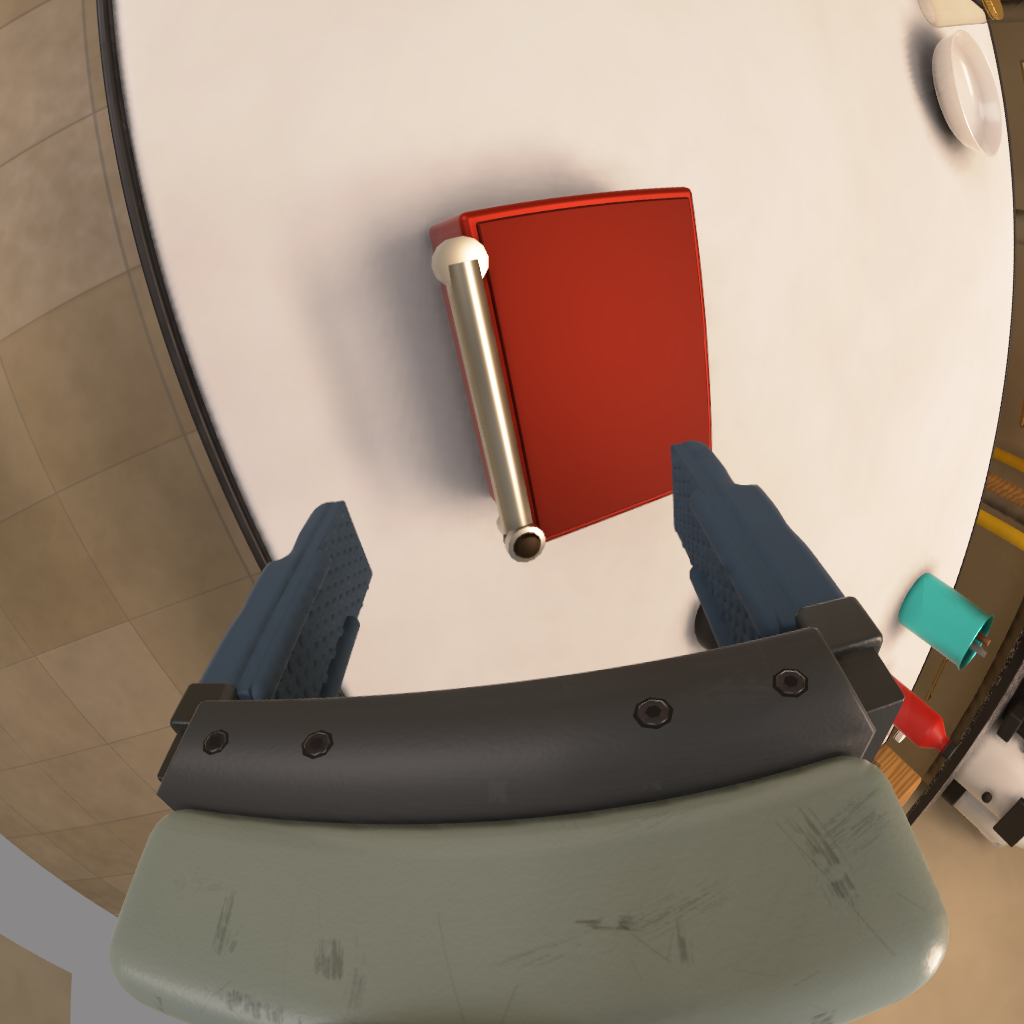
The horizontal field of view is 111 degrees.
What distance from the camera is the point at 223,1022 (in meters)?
0.03

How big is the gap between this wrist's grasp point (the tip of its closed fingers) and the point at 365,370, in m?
0.18

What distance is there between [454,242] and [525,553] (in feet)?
0.48

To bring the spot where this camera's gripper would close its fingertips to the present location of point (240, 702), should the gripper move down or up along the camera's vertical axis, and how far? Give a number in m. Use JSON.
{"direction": "down", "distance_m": 0.029}

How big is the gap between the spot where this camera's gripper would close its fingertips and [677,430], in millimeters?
173

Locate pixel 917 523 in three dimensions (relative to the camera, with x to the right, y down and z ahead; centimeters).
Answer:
(59.6, 1.7, 61.6)

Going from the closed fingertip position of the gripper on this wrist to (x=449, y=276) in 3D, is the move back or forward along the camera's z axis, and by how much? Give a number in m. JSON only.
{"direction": "forward", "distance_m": 0.044}

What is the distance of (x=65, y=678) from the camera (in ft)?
3.24

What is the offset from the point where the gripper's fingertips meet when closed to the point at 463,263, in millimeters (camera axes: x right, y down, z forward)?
(-19, -100, 41)

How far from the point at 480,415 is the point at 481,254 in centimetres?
7.0

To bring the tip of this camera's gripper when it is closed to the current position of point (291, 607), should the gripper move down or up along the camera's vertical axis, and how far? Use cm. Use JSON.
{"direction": "down", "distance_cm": 2.1}

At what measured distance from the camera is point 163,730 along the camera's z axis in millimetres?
1155

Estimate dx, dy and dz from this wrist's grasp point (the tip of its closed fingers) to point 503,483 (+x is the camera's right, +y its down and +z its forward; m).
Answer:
(-0.004, -0.014, 0.091)

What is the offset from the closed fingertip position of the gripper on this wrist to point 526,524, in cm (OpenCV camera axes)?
(0.7, 0.6, 10.4)

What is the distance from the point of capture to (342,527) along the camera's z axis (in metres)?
0.14

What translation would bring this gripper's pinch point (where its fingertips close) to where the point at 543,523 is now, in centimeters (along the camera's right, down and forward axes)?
(1.7, 0.6, 13.1)

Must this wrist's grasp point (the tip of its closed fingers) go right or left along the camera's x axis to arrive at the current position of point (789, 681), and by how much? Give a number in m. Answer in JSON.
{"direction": "right", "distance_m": 0.034}

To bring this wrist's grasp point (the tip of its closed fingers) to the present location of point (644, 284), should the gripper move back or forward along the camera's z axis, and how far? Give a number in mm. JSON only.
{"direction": "forward", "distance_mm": 91}

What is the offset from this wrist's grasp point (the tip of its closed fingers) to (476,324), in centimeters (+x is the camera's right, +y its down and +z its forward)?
(-1.4, -7.7, 5.4)
